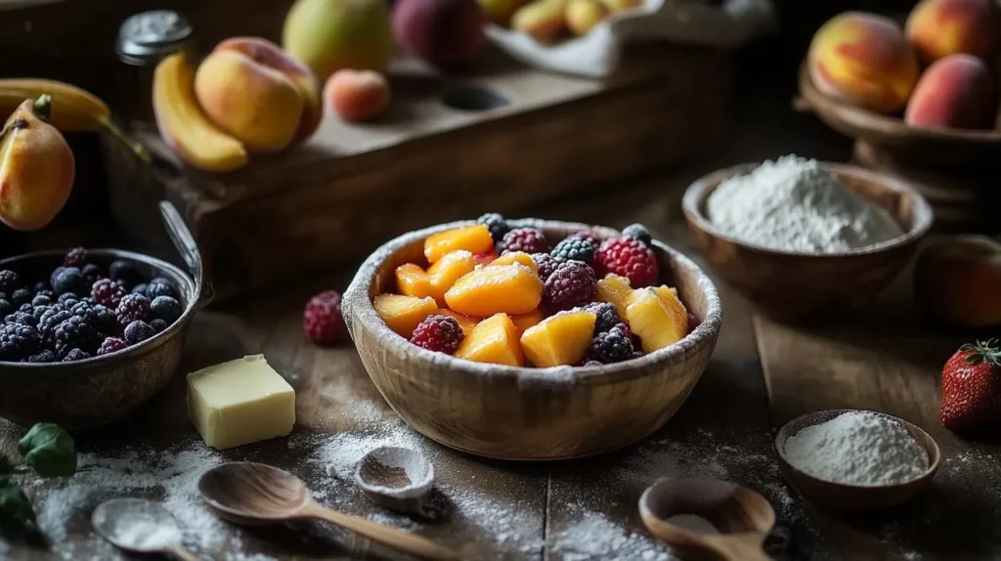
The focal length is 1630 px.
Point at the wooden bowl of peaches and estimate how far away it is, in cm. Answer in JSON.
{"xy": [533, 334], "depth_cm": 85.5}
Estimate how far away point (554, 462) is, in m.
0.89
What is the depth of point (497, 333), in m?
0.85
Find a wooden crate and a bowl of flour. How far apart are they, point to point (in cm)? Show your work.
Wooden crate: at (431, 163), depth ≈ 111.7 cm
Bowl of flour: at (805, 233), depth ≈ 100.7 cm
Difference across the image ≈ 24.1 cm
Depth difference = 111.7 − 100.7 = 11.0 cm
Total distance = √(difference across the image² + depth difference²) = √(24.1² + 11.0²) = 26.5 cm
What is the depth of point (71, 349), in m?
0.88
